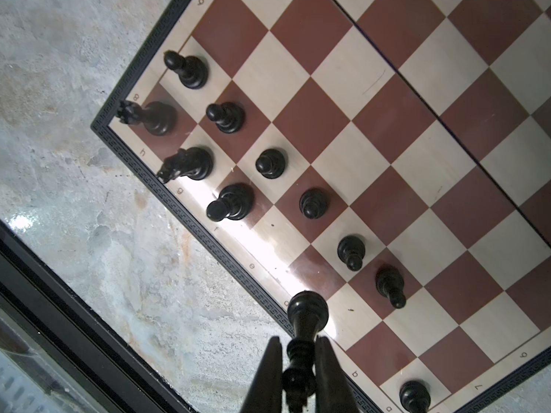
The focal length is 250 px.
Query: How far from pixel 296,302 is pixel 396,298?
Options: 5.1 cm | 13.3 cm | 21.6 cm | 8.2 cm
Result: 5.1 cm
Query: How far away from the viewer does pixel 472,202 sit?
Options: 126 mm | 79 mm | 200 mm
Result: 126 mm
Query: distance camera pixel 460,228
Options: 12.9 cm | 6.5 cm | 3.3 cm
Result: 12.9 cm
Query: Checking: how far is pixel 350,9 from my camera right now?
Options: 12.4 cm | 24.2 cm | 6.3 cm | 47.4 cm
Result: 12.4 cm
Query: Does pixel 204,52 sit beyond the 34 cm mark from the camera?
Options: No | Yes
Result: No
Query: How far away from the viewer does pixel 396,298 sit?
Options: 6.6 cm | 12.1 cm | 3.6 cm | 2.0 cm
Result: 12.1 cm
